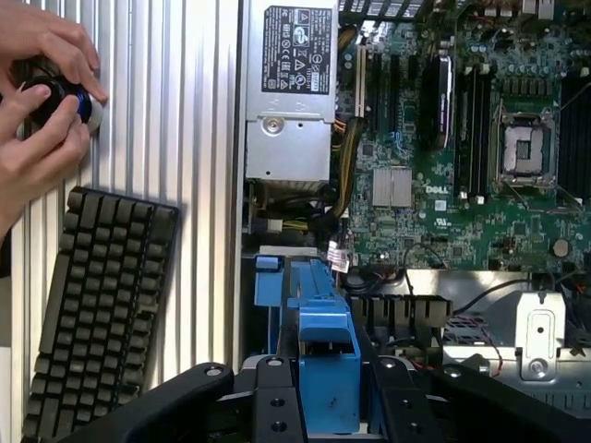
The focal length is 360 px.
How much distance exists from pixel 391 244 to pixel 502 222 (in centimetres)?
13.5

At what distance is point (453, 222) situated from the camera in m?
0.425

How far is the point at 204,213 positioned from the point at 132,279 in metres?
0.110

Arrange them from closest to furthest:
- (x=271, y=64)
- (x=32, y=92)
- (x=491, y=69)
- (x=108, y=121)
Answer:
(x=271, y=64)
(x=32, y=92)
(x=491, y=69)
(x=108, y=121)

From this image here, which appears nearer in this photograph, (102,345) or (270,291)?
(270,291)

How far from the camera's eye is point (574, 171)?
0.427 metres

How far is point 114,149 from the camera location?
437mm

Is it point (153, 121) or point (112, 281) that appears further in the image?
point (153, 121)

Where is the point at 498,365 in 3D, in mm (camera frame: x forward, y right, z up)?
(297, 168, -115)

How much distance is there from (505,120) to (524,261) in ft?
0.552

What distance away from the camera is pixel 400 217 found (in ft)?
1.391

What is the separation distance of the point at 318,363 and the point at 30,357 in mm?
480

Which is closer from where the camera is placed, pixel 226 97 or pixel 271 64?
pixel 271 64

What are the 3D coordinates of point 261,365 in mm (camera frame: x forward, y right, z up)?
(107, -10, -41)

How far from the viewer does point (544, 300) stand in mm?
346

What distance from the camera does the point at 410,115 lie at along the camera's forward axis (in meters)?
0.423

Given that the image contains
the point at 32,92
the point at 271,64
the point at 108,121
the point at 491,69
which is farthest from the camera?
the point at 108,121

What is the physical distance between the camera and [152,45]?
433mm

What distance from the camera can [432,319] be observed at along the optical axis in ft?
1.151

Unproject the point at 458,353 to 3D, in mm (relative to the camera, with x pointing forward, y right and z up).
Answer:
(347, 157, -124)

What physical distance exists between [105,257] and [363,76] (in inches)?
14.03

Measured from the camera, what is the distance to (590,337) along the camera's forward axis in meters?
0.394

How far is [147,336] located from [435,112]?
396mm
